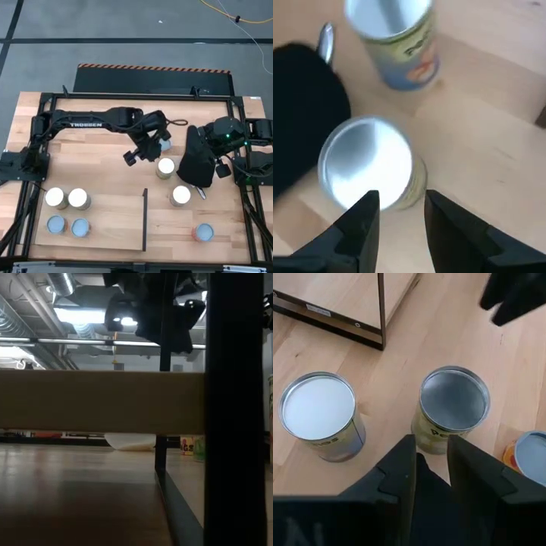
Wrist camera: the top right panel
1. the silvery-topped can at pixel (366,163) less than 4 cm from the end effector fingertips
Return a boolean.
False
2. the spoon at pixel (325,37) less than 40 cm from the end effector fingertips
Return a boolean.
True
